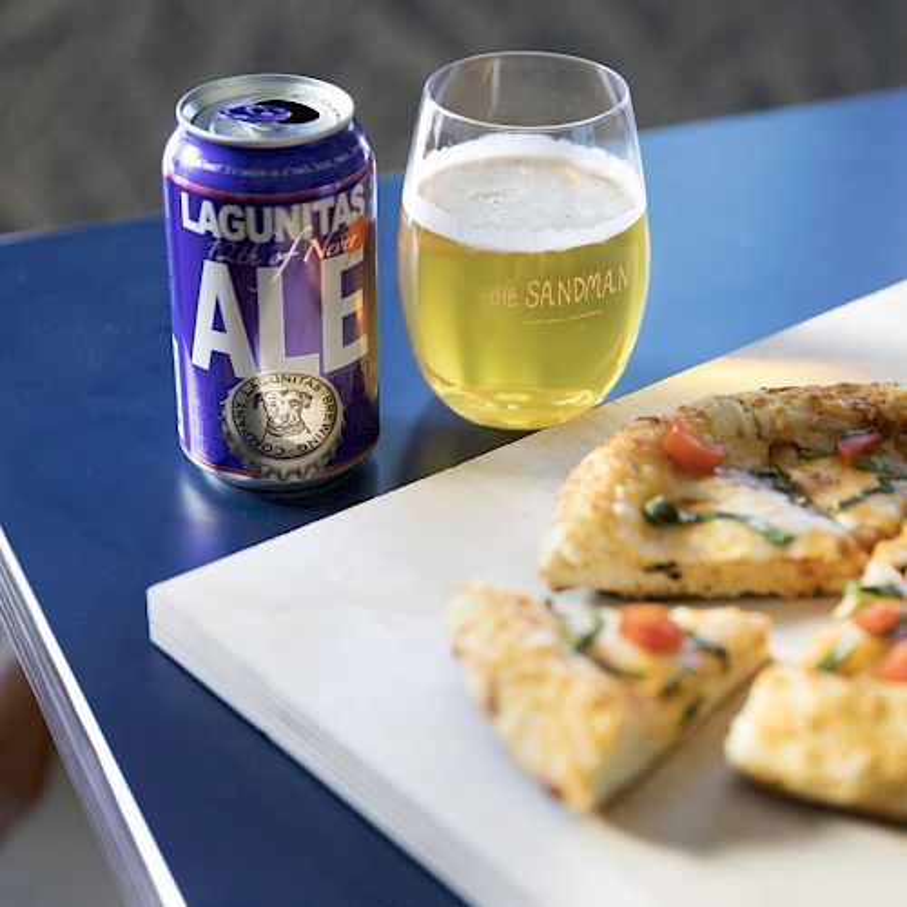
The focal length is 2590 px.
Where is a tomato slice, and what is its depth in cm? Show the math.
Position in the image: (690, 448)
Endpoints: (666, 430), (715, 467)
Apparent span = sqrt((715 - 666)**2 + (467 - 430)**2) = 61 px
True span ~ 1.9 cm
Depth = focal length * true span / apparent span = 2590 * 1.9 / 61 = 80.7 cm
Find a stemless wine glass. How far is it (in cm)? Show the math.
Position in the image: (523, 236)
Endpoints: (519, 425), (526, 51)
Apparent span = sqrt((526 - 519)**2 + (425 - 51)**2) = 374 px
True span ~ 12.0 cm
Depth = focal length * true span / apparent span = 2590 * 12.0 / 374 = 83.1 cm
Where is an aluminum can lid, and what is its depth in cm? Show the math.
Position in the image: (265, 111)
Endpoints: (176, 113), (352, 109)
Apparent span = sqrt((352 - 176)**2 + (113 - 109)**2) = 176 px
True span ~ 5.4 cm
Depth = focal length * true span / apparent span = 2590 * 5.4 / 176 = 79.5 cm
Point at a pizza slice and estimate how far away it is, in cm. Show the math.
Position in the image: (597, 681)
Endpoints: (467, 681), (768, 655)
Apparent span = sqrt((768 - 467)**2 + (681 - 655)**2) = 302 px
True span ~ 8.4 cm
Depth = focal length * true span / apparent span = 2590 * 8.4 / 302 = 72.0 cm
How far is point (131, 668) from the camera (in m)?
0.774
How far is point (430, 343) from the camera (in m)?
0.847
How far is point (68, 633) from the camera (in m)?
0.789
